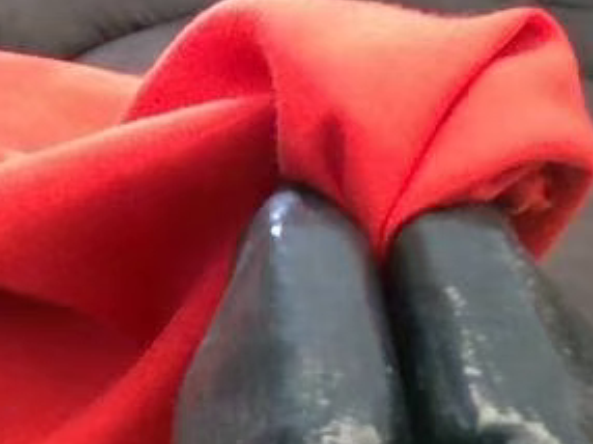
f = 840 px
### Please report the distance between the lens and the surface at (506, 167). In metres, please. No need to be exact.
0.07 m.

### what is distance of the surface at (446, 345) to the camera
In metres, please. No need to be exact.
0.06 m.

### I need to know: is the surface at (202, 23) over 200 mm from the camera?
No.

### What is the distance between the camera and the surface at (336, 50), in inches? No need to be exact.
3 in.

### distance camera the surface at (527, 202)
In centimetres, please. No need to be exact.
8 cm.

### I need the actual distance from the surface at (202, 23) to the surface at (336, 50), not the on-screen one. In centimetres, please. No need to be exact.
2 cm.

